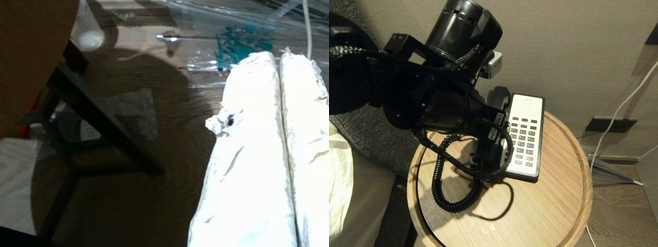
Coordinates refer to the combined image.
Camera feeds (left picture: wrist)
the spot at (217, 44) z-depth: 79.8 centimetres.
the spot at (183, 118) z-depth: 78.6 centimetres.
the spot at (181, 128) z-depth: 78.0 centimetres.
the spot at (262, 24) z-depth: 70.9 centimetres.
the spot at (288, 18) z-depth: 68.4 centimetres.
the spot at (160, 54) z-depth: 85.3 centimetres.
